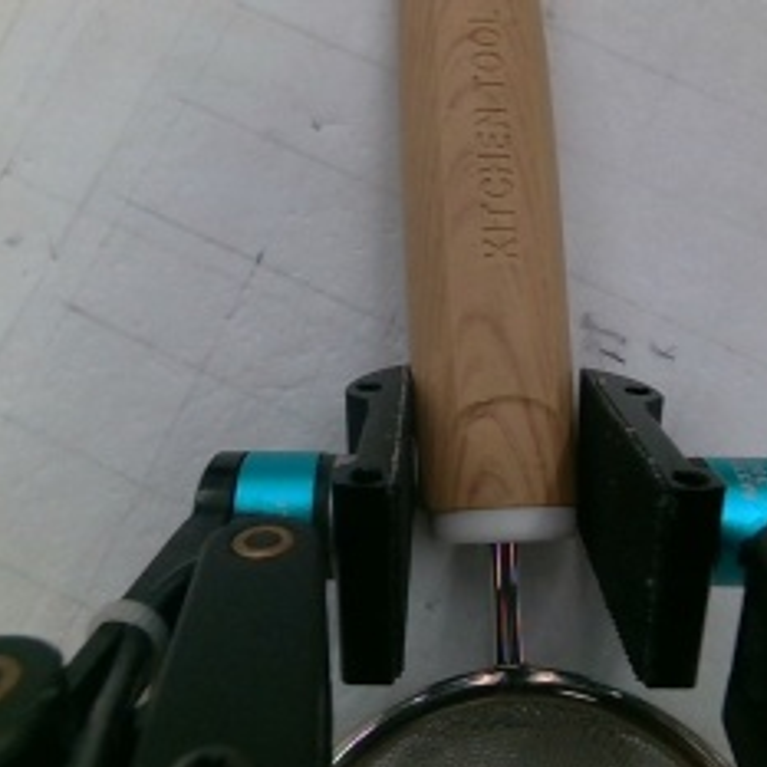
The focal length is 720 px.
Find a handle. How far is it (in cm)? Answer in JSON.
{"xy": [488, 248], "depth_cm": 8.9}
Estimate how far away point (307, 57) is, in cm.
12.1
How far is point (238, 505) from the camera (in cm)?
7.6
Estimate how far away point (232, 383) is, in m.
0.113
